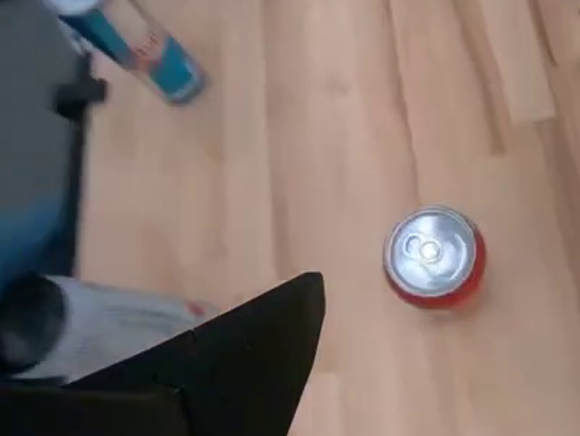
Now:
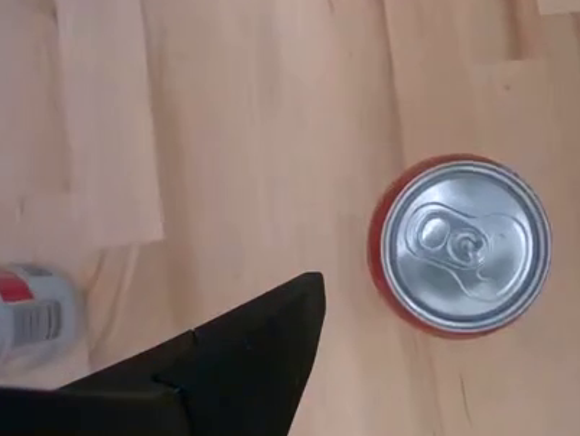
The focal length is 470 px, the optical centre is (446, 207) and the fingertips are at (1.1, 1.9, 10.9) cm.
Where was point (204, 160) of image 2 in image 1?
[300, 231]
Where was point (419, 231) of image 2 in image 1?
[405, 246]
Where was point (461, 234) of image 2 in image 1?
[427, 245]
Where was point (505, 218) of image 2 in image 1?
[452, 236]
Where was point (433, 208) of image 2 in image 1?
[413, 234]
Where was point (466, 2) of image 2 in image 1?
[463, 123]
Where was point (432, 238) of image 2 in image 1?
[412, 249]
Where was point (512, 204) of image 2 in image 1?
[457, 229]
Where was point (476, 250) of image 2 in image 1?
[436, 253]
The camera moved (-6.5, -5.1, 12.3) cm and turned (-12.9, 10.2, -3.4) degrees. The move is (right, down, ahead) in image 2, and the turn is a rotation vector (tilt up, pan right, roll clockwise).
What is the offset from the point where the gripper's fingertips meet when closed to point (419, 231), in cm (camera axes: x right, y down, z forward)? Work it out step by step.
In image 1: (405, 246)
Lens distortion: small
Without the rotation = (405, 246) rotated by (12.9, -10.2, 3.4) degrees = (318, 134)
Parallax in x = 318 − 419 = -101 px
Pixels from centre = 318 − 446 = -128 px
Depth = (focal length × move right − pixels from centre × move ahead) / parallax = (470 × (-6.5) − (-128) × 12.3) / (-101) = (-3055 − (-1574.4)) / (-101) = -1480.6 / (-101) = 14.7 cm
Right of the camera = (x − centre x) × depth / focal length = (419 − 446) × 14.7 / 470 = -0.8 cm
Down from the camera = (y − centre y) × depth / focal length = (231 − 207) × 14.7 / 470 = 0.8 cm
From the fingertips = (right, down, depth) − fingertips = (-0.8, 0.8, 14.7) − (1.1, 1.9, 10.9) = (-1.9, -1.1, 3.8) cm
Would the fingertips close on that exact spot? no
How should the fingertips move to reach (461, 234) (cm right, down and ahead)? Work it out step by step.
In image 1: (427, 245)
Lens distortion: small
Without the rotation = (427, 245) rotated by (12.9, -10.2, 3.4) degrees = (342, 134)
Parallax in x = 342 − 461 = -119 px
Pixels from centre = 342 − 446 = -104 px
Depth = (focal length × move right − pixels from centre × move ahead) / parallax = (470 × (-6.5) − (-104) × 12.3) / (-119) = (-3055 − (-1279.2)) / (-119) = -1775.8 / (-119) = 14.9 cm
Right of the camera = (x − centre x) × depth / focal length = (461 − 446) × 14.9 / 470 = 0.5 cm
Down from the camera = (y − centre y) × depth / focal length = (234 − 207) × 14.9 / 470 = 0.9 cm
From the fingertips = (right, down, depth) − fingertips = (0.5, 0.9, 14.9) − (1.1, 1.9, 10.9) = (-0.6, -1.0, 4.0) cm
Would the fingertips close on that exact spot? no
